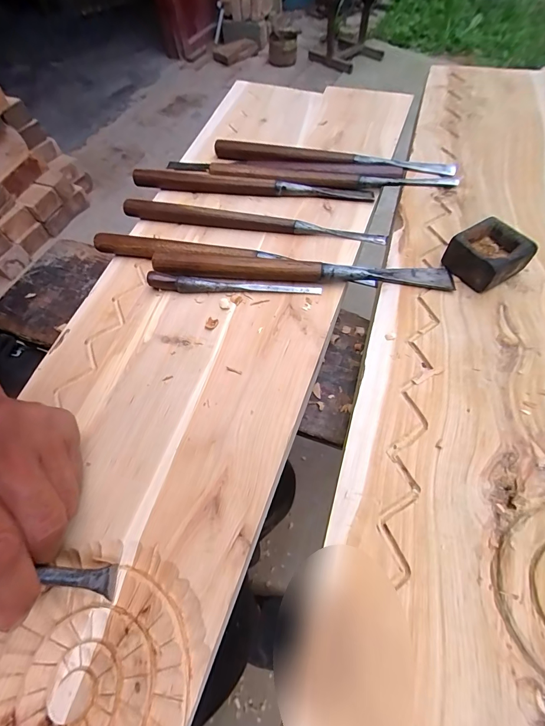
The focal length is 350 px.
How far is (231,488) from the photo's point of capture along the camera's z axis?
215mm

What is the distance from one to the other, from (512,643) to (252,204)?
0.400m

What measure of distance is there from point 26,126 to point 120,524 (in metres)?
1.587

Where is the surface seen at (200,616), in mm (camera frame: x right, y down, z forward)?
(-38, 133, 182)

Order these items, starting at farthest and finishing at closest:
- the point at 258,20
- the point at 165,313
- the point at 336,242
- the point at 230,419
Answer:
the point at 258,20 > the point at 336,242 > the point at 165,313 > the point at 230,419

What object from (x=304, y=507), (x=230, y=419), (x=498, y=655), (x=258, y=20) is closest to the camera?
(x=498, y=655)

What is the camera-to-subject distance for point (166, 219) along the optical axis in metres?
0.347

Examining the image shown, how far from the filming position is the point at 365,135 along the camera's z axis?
1.419 ft

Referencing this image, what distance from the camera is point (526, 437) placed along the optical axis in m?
0.218

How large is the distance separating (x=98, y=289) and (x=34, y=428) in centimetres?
16.9

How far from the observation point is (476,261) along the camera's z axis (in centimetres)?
26.4

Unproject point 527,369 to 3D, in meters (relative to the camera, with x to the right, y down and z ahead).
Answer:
(0.177, 0.005, 0.241)

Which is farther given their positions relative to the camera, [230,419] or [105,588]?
[230,419]

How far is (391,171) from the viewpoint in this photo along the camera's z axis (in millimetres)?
360

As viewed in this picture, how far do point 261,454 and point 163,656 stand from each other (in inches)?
4.47

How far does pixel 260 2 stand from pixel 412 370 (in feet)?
8.164

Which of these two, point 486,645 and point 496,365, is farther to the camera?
point 496,365

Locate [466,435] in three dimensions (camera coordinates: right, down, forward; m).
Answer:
(0.123, 0.046, 0.219)

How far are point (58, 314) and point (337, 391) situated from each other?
311 millimetres

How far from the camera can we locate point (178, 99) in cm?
182.2

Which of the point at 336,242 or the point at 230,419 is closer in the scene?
the point at 230,419

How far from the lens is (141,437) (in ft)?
0.773

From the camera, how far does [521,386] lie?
0.235m
